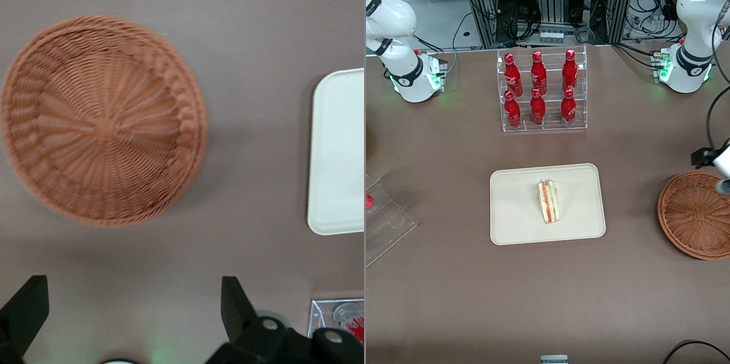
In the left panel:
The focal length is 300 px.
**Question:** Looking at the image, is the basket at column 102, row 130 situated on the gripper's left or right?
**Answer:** left

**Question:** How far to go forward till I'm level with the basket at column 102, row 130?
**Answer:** 31.0 centimetres

